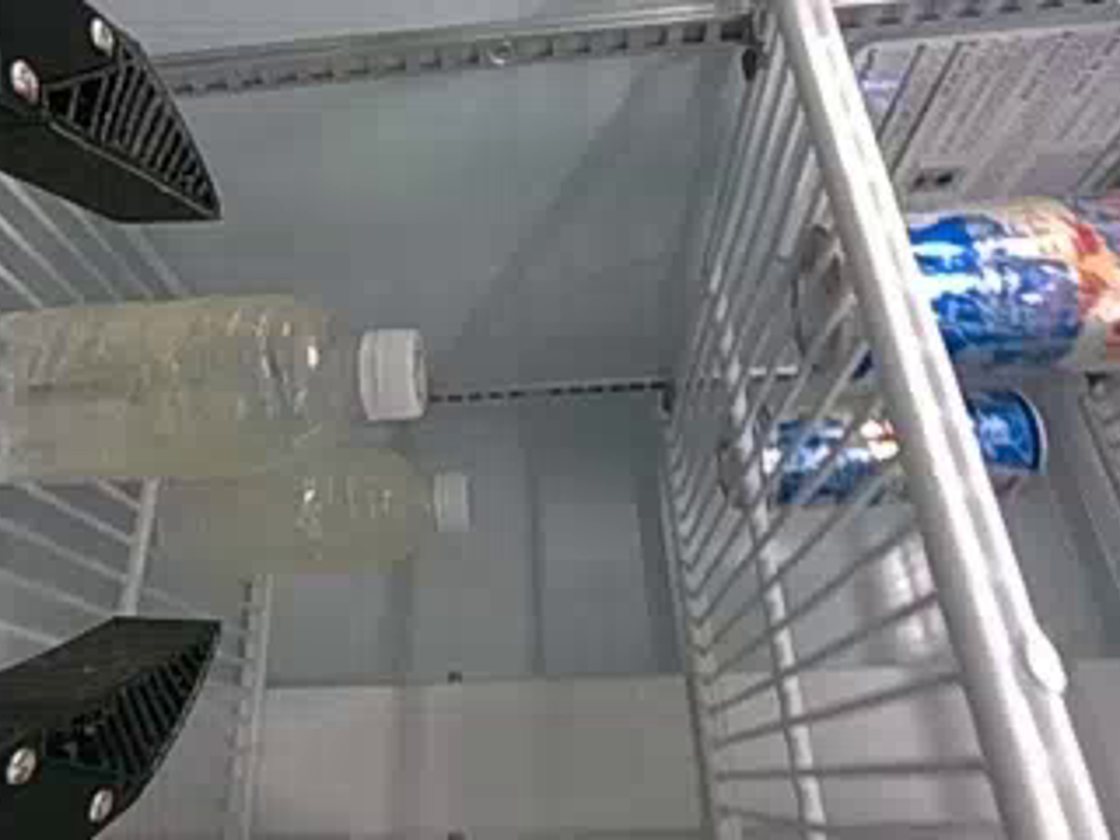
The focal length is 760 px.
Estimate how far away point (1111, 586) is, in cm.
48.0
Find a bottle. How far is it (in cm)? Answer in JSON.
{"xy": [334, 516], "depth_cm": 36.8}
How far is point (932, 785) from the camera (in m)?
0.42
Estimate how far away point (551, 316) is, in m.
0.46
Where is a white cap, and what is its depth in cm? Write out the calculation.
Position in the image: (390, 348)
Opposite edges: (392, 330), (392, 418)
Span in the image = 418 - 330 = 88 px
True span ~ 2.9 cm
Distance = focal length * true span / span in the image = 760 * 2.9 / 88 = 25.0 cm
